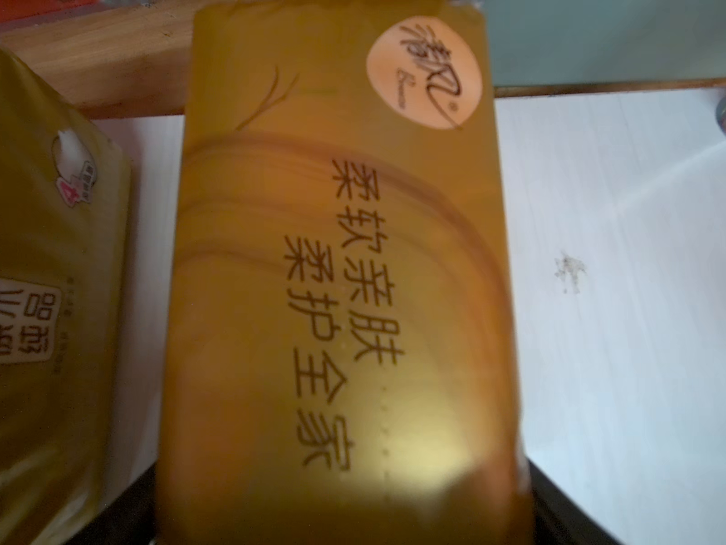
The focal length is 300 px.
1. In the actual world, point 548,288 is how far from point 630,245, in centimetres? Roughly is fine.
about 5 centimetres
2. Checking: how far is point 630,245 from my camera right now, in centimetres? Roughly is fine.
about 15 centimetres
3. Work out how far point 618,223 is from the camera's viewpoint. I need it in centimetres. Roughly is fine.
about 16 centimetres
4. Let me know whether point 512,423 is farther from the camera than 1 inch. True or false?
true
